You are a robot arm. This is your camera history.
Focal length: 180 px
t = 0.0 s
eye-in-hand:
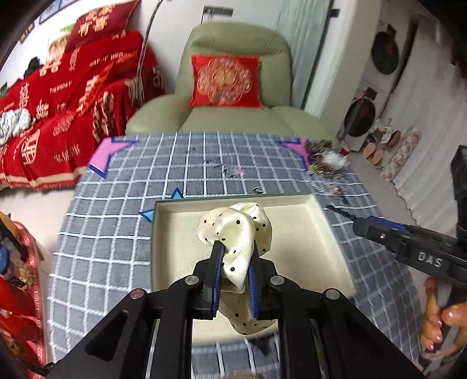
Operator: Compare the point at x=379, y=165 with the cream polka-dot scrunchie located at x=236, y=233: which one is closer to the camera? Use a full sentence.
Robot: Between the cream polka-dot scrunchie located at x=236, y=233 and the point at x=379, y=165, the nearer to the camera turns out to be the cream polka-dot scrunchie located at x=236, y=233.
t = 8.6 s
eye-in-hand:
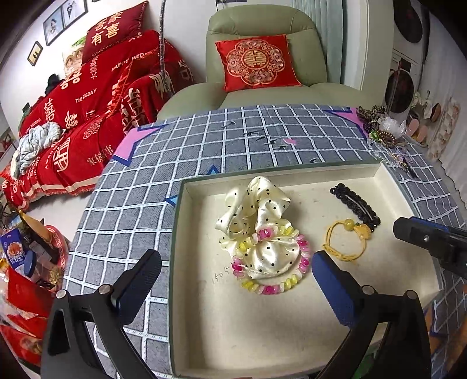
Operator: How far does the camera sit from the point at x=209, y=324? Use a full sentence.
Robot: Measured from the camera, the point at x=209, y=324 is 14 cm away.
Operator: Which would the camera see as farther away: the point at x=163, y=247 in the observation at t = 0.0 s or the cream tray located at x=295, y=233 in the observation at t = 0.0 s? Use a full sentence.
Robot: Comparing the point at x=163, y=247 in the observation at t = 0.0 s with the cream tray located at x=295, y=233 in the observation at t = 0.0 s, the object at greater depth is the cream tray located at x=295, y=233 in the observation at t = 0.0 s.
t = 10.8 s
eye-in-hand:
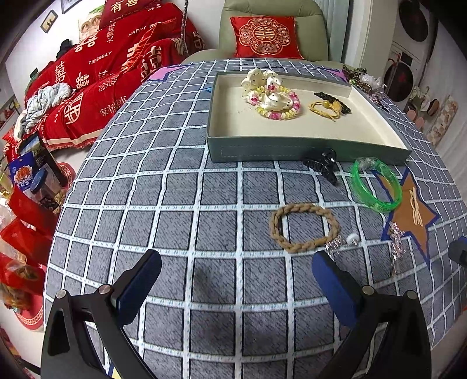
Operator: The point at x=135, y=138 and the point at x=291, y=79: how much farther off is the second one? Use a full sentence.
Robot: The camera's distance to the point at x=291, y=79 is greater than its distance to the point at x=135, y=138 by 5 cm.
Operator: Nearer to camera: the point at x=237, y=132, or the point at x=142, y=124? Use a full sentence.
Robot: The point at x=237, y=132 and the point at x=142, y=124 differ in depth, and the closer of them is the point at x=237, y=132.
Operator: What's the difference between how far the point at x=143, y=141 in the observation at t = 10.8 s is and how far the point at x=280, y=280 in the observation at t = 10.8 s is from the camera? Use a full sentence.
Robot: Compared with the point at x=280, y=280 in the observation at t = 10.8 s, the point at x=143, y=141 in the observation at t = 10.8 s is farther from the lens by 9 cm.
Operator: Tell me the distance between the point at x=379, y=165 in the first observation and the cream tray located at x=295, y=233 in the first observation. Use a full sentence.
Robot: Between the point at x=379, y=165 in the first observation and the cream tray located at x=295, y=233 in the first observation, the distance is 227 cm.
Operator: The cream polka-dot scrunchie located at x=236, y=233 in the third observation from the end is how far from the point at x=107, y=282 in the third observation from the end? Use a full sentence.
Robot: Between the point at x=107, y=282 in the third observation from the end and the cream polka-dot scrunchie located at x=236, y=233 in the third observation from the end, the distance is 24 cm.
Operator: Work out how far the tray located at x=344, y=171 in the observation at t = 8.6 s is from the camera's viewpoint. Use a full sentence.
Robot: Measured from the camera, the tray located at x=344, y=171 in the observation at t = 8.6 s is 22 cm away.
